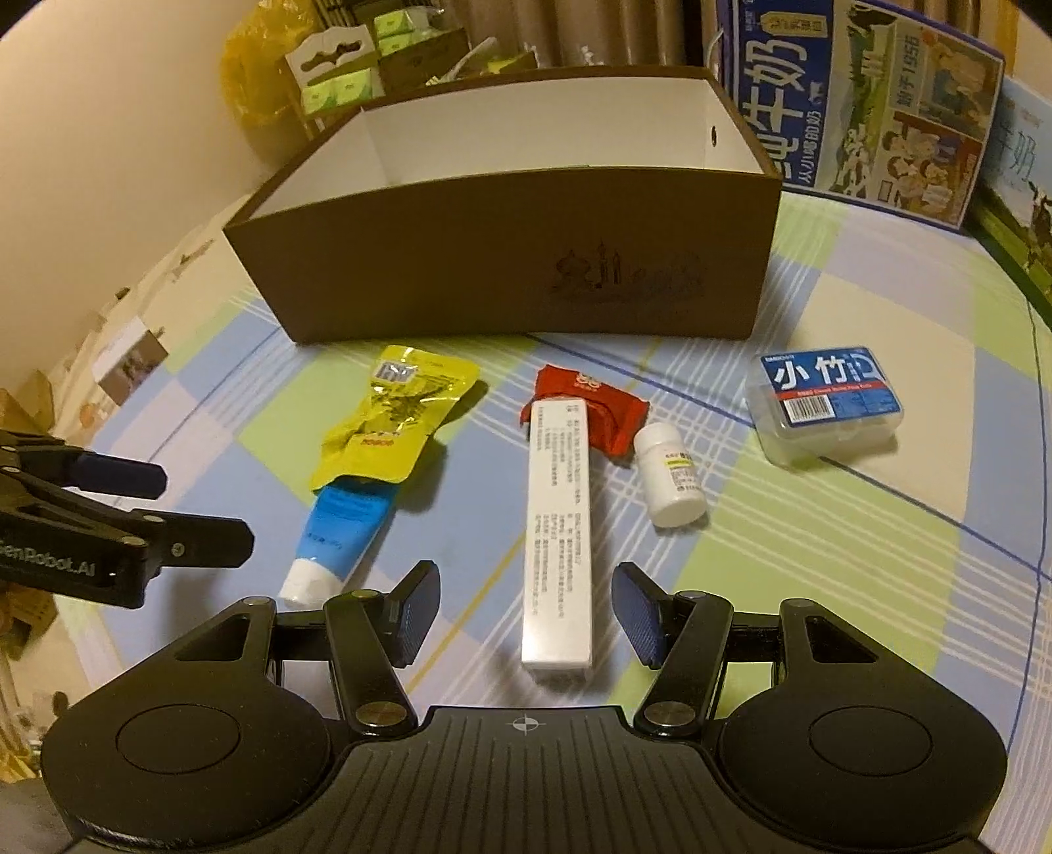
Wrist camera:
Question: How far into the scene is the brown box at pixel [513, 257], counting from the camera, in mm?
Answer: 267

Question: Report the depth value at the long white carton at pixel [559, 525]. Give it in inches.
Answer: 7.9

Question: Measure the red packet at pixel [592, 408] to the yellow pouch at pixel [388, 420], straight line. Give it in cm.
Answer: 11.4

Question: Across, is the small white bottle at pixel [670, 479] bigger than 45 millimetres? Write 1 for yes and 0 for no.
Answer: 0

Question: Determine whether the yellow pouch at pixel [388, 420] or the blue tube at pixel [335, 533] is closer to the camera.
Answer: blue tube

